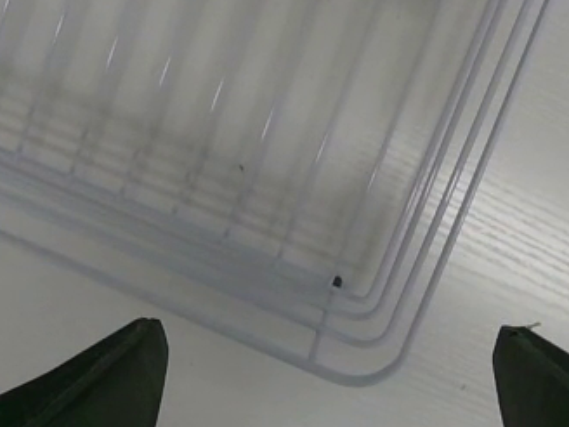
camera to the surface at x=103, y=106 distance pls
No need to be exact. 391 mm
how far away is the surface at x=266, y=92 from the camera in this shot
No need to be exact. 379 mm
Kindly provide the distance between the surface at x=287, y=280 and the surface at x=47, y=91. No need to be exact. 171 mm
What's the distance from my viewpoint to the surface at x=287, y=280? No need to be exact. 378 mm
